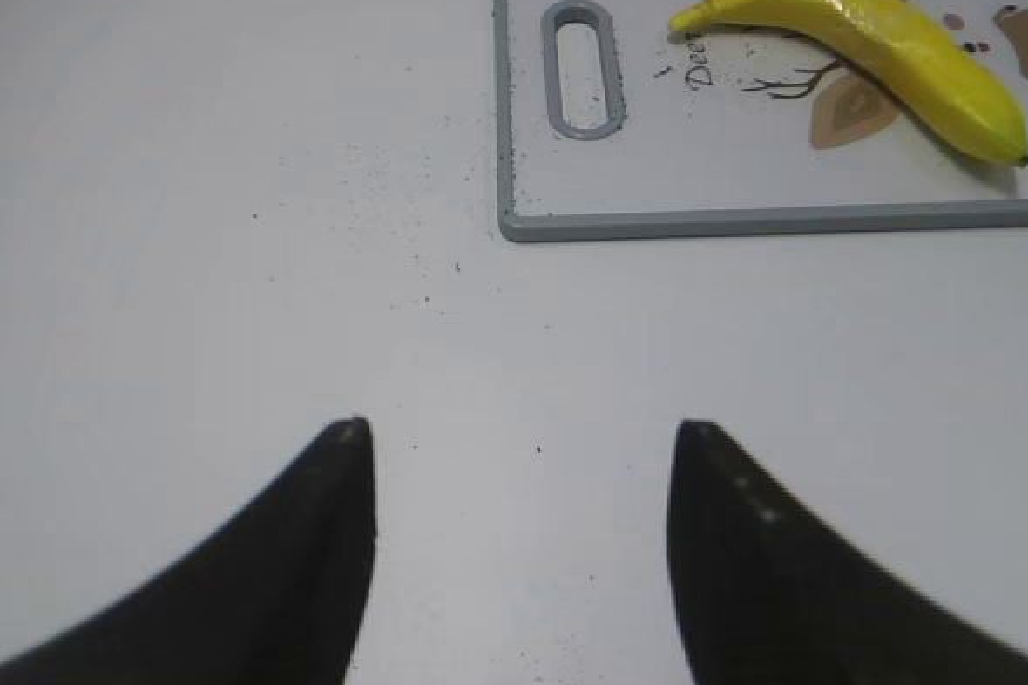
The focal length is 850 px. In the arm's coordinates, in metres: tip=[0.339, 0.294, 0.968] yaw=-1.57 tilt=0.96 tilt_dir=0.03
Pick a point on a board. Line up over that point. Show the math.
Board: pixel (520, 93)
Spot straight below the gripper: below the picture
Gap right in the picture ≈ -0.006 m
Gap up in the picture ≈ 0.299 m
Picture right, in the arm's axes = (cos(yaw), sin(yaw)) = (cos(-1.57), sin(-1.57)) = (0.001, -1.000)
Picture up, in the arm's axes = (-sin(yaw), cos(yaw)) = (1.000, 0.001)
Move = gap right * picture right + gap up * picture up = -0.006 * (0.001, -1.000) + 0.299 * (1.000, 0.001) = (0.299, 0.006) m
Target = tip + move = (0.339, 0.294) + (0.299, 0.006) = (0.638, 0.300) m
Distance to move = sqrt(0.299^2 + 0.006^2) = 0.299 m
Lined up before moving (within 0.02 m)? 0.299 >= 0.02, so no
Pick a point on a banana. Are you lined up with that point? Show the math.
Banana: pixel (866, 28)
Spot straight below the gripper: below the picture
Gap right in the picture ≈ 0.171 m
Gap up in the picture ≈ 0.304 m
Picture right, in the arm's axes = (cos(yaw), sin(yaw)) = (cos(-1.57), sin(-1.57)) = (0.001, -1.000)
Picture up, in the arm's axes = (-sin(yaw), cos(yaw)) = (1.000, 0.001)
Move = gap right * picture right + gap up * picture up = 0.171 * (0.001, -1.000) + 0.304 * (1.000, 0.001) = (0.304, -0.171) m
Target = tip + move = (0.339, 0.294) + (0.304, -0.171) = (0.643, 0.123) m
Distance to move = sqrt(0.304^2 + (-0.171)^2) = 0.349 m
Lined up (within 0.02 m)? 0.349 >= 0.02, so no
